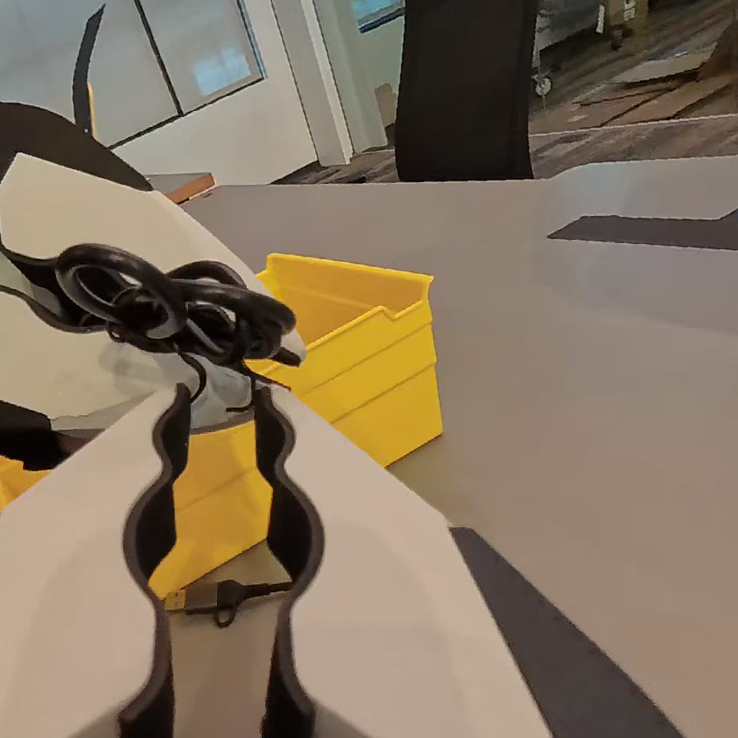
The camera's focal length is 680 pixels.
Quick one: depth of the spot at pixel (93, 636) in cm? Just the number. 6.9
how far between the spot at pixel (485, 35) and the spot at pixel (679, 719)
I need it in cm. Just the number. 127.9
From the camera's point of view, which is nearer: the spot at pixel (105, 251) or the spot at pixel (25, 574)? spot at pixel (25, 574)
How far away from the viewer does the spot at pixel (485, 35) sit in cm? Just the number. 133.1
